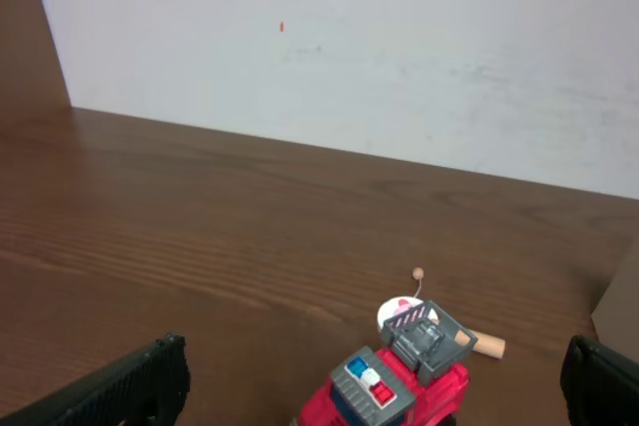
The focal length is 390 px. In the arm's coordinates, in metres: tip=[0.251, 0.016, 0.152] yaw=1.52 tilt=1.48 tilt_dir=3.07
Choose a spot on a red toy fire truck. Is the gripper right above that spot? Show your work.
Red toy fire truck: at (385, 390)
Spot straight below the gripper: below the image
Error right in the image: about 0.022 m
Error up in the image: about 0.058 m
Image right, in the arm's axes = (cos(yaw), sin(yaw)) = (cos(1.52), sin(1.52)) = (0.051, 0.999)
Image up, in the arm's axes = (-sin(yaw), cos(yaw)) = (-0.999, 0.051)
Move = error right * image right + error up * image up = 0.022 * (0.051, 0.999) + 0.058 * (-0.999, 0.051) = (-0.057, 0.025) m
Goal = tip + move = (0.251, 0.016) + (-0.057, 0.025) = (0.194, 0.041) m
Length of the move = sqrt((-0.057)^2 + 0.025^2) = 0.062 m
Lined up (within 0.02 m)? 0.062 >= 0.02, so no
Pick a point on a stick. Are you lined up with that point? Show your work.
Stick: at (489, 346)
Spot straight below the gripper: below the image
Error right in the image: about 0.115 m
Error up in the image: about 0.143 m
Image right, in the arm's axes = (cos(yaw), sin(yaw)) = (cos(1.52), sin(1.52)) = (0.051, 0.999)
Image up, in the arm's axes = (-sin(yaw), cos(yaw)) = (-0.999, 0.051)
Move = error right * image right + error up * image up = 0.115 * (0.051, 0.999) + 0.143 * (-0.999, 0.051) = (-0.137, 0.122) m
Goal = tip + move = (0.251, 0.016) + (-0.137, 0.122) = (0.114, 0.138) m
Length of the move = sqrt((-0.137)^2 + 0.122^2) = 0.183 m
Lined up (within 0.02 m)? 0.183 >= 0.02, so no
